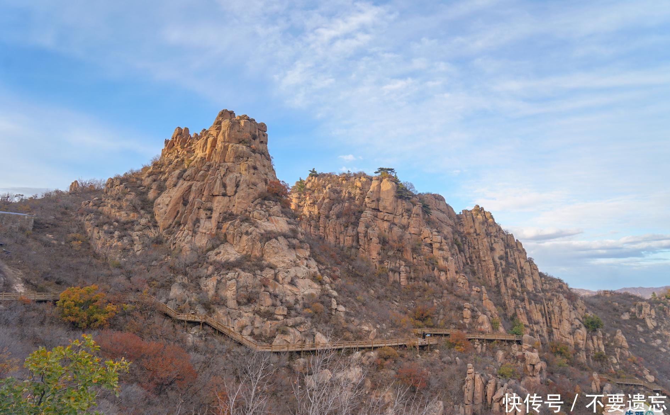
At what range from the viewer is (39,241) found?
4094cm

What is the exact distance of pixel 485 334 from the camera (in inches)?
1754

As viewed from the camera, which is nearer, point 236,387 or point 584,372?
point 236,387

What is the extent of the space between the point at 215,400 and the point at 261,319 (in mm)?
9819

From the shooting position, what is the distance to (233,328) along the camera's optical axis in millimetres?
33688

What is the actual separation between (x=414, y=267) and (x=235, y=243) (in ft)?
84.3

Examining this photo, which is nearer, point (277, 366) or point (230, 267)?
point (277, 366)

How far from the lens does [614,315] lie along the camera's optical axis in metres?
67.8

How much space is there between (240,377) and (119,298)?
14390 mm

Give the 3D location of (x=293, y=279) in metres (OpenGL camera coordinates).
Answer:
(-4.31, -7.51, -38.88)

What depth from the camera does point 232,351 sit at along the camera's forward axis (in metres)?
31.3

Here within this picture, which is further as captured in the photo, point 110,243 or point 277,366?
point 110,243

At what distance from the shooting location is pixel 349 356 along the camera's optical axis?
34812 mm

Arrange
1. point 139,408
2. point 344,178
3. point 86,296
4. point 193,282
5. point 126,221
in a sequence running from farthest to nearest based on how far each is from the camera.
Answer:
point 344,178 > point 126,221 > point 193,282 > point 86,296 > point 139,408

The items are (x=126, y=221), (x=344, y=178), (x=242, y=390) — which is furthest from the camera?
(x=344, y=178)

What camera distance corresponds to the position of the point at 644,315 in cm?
6575

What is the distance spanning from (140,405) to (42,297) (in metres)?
16.7

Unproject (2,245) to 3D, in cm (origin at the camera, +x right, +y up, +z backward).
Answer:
(-3322, -383, -3722)

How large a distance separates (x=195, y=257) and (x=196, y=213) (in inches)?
233

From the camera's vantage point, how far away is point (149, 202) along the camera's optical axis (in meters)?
47.5

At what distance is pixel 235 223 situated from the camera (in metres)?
41.8

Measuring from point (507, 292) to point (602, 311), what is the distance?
2411 cm

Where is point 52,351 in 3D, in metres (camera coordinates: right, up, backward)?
(-7.40, -3.78, -9.77)
